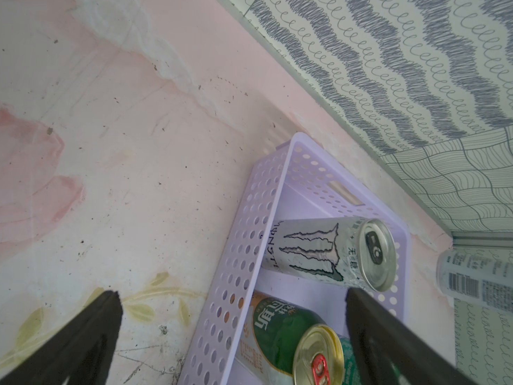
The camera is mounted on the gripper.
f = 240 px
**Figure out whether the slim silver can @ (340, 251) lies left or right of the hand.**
right

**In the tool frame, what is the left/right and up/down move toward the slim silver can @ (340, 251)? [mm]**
right 87 mm, then down 53 mm

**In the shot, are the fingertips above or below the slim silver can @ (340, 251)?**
below

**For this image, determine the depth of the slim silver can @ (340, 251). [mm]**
191 mm

